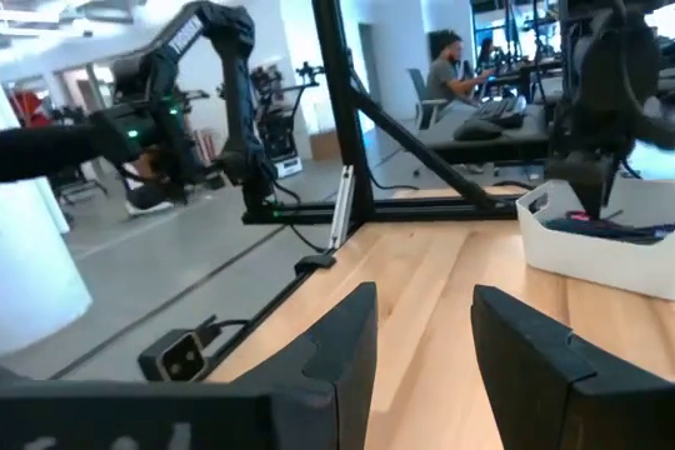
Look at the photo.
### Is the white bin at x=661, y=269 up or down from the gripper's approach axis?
For pointing at the white bin at x=661, y=269, the required vertical shift in the end effector's frame is down.

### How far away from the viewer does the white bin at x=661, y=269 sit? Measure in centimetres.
The white bin at x=661, y=269 lies at roughly 38.4 centimetres from the camera.

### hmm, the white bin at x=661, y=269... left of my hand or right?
In this image, the white bin at x=661, y=269 sits on the gripper's right.

